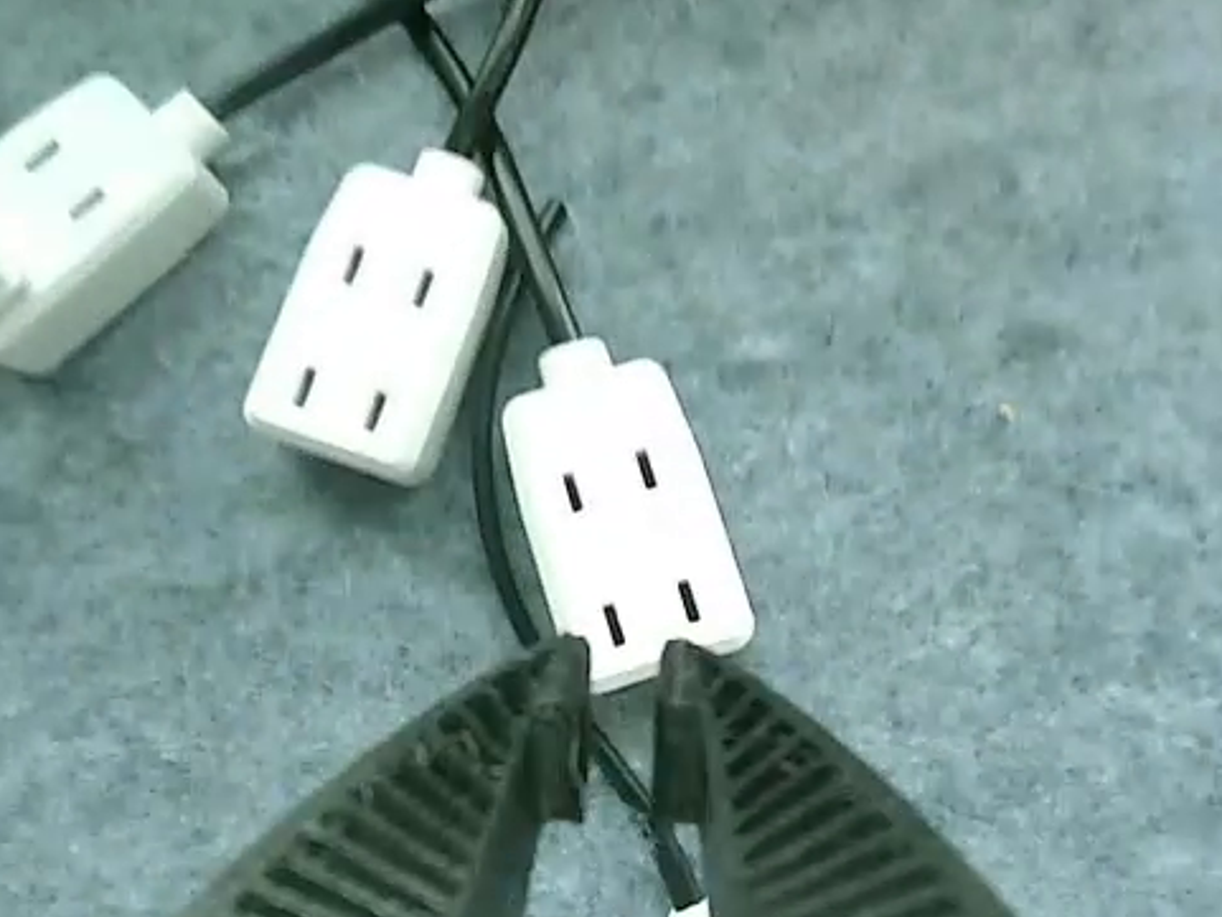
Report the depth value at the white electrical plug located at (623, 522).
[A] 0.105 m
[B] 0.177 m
B
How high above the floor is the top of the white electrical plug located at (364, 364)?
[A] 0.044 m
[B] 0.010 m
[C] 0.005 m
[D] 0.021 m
D
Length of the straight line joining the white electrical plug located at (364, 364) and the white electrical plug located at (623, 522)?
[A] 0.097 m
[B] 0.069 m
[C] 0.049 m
C
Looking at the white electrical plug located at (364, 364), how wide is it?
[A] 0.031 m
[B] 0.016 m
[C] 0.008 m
A
